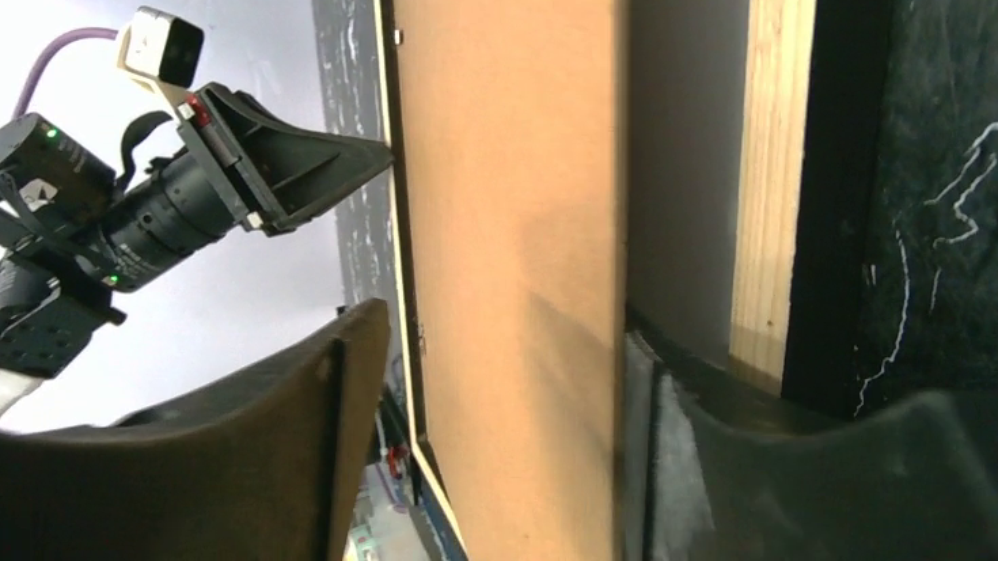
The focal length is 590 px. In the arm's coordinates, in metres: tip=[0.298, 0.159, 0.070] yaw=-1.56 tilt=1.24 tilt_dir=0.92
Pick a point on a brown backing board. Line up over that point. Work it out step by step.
Brown backing board: pixel (507, 3)
Going straight down, the gripper lands at: (589, 294)
Error right in the image: about -0.065 m
Error up in the image: about 0.083 m
Image right, in the arm's axes = (cos(yaw), sin(yaw)) = (cos(-1.56), sin(-1.56)) = (0.011, -1.000)
Image up, in the arm's axes = (-sin(yaw), cos(yaw)) = (1.000, 0.011)
Move = error right * image right + error up * image up = -0.065 * (0.011, -1.000) + 0.083 * (1.000, 0.011) = (0.082, 0.066) m
Goal = tip + move = (0.298, 0.159) + (0.082, 0.066) = (0.380, 0.225) m
Length of the move = sqrt(0.082^2 + 0.066^2) = 0.105 m
Lined up before the move (within 0.02 m)? 0.105 >= 0.02, so no
